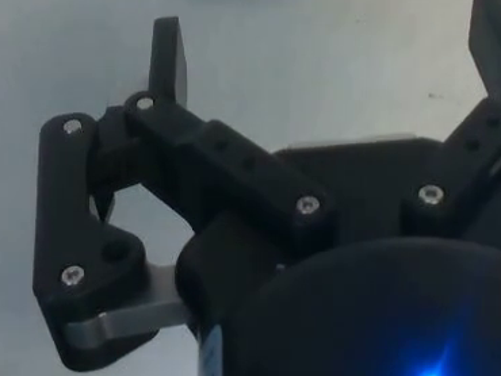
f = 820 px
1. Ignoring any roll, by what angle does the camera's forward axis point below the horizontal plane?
48 deg
